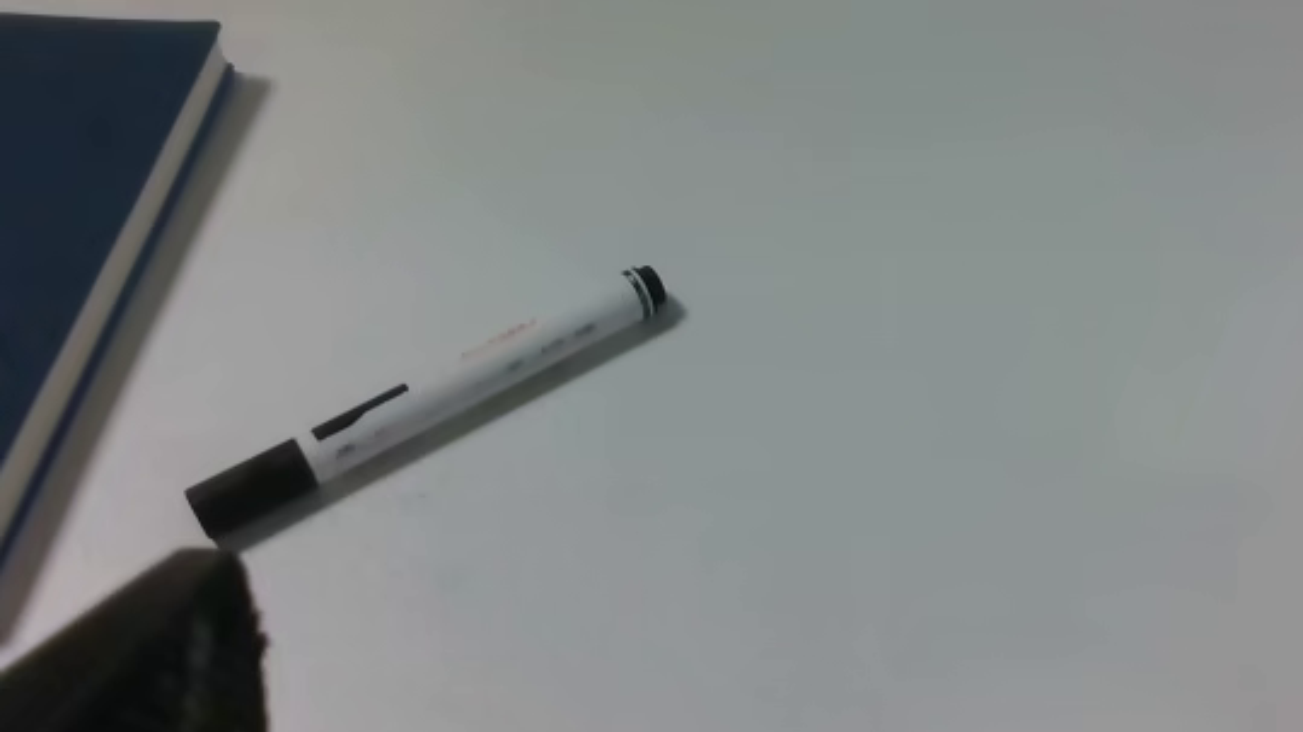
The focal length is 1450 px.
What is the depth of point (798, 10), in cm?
53.8
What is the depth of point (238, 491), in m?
0.39
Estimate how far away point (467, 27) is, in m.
0.53
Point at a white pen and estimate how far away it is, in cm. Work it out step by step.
Pixel: (293, 469)
Edges: (199, 516), (659, 280)
Apparent span = √((659 - 199)² + (516 - 280)²) = 517 px
Real span ≈ 14.2 cm
Depth = focal length × real span / apparent span = 1450 × 14.2 / 517 = 39.8 cm
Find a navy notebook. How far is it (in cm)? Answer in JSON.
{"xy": [105, 97], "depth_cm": 47.5}
